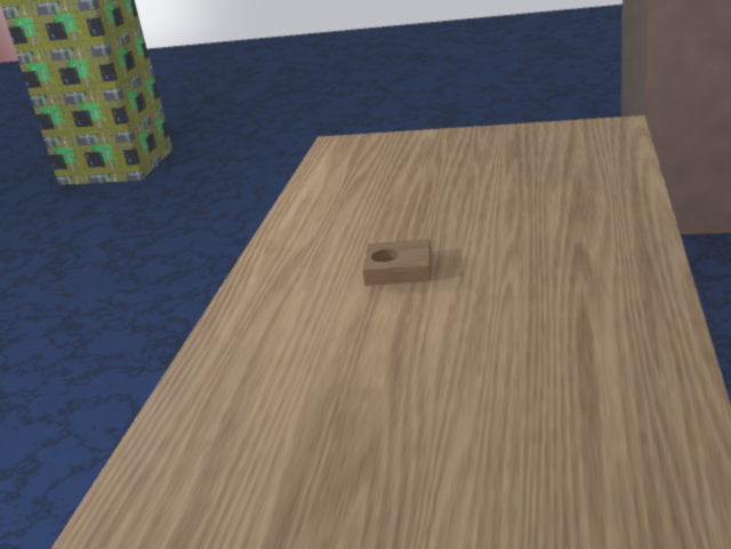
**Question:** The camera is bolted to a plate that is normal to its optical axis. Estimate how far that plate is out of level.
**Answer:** 62°.

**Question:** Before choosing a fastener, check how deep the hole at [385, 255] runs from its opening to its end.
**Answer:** 14 mm.

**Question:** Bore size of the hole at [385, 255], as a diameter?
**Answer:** 35 mm.

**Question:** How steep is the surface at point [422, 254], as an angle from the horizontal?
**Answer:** 0°.

